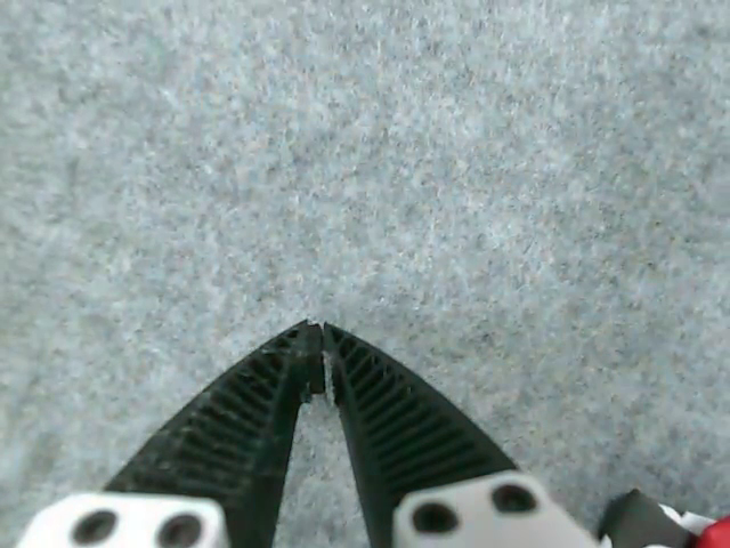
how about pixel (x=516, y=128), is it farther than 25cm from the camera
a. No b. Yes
a
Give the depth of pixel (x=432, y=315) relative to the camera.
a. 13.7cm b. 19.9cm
a
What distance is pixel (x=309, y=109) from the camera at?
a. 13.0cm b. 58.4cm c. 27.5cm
a
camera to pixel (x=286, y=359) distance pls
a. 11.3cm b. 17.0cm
a
